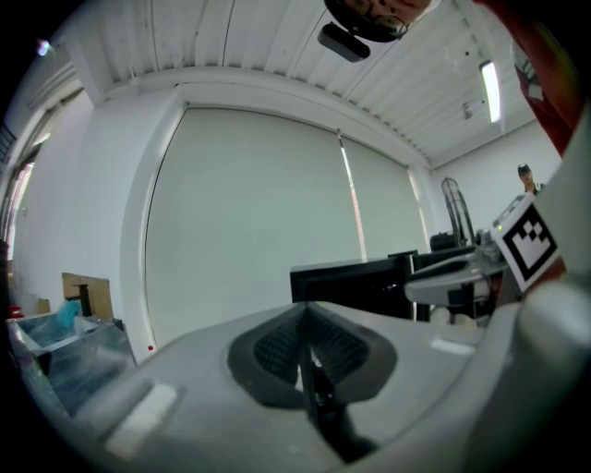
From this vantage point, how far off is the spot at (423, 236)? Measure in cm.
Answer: 188.5 centimetres
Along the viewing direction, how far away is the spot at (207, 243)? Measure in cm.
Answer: 79.5 centimetres
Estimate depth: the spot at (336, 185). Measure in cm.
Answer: 128.2 centimetres
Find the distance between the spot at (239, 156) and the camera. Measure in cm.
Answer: 97.0 centimetres
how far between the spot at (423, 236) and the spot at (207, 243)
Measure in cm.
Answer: 286.1 centimetres
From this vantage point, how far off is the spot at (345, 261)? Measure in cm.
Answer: 115.6 centimetres
